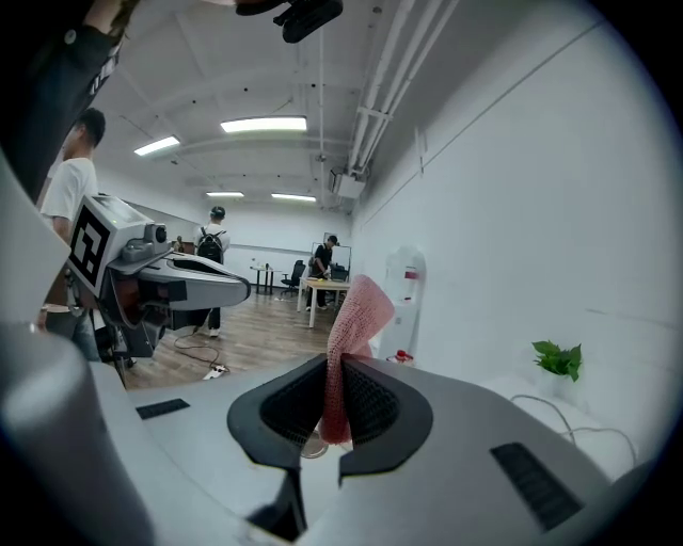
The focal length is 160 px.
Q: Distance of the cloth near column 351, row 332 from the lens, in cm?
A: Approx. 10.9 cm
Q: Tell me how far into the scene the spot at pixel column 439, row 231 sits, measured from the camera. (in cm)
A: Approx. 109.1 cm
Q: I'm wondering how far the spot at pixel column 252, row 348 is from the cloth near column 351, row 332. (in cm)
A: Approx. 214.3 cm
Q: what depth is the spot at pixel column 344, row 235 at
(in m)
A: Approx. 5.179 m
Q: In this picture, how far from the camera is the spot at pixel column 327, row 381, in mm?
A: Approx. 94 mm
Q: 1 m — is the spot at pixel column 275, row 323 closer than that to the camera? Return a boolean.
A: False
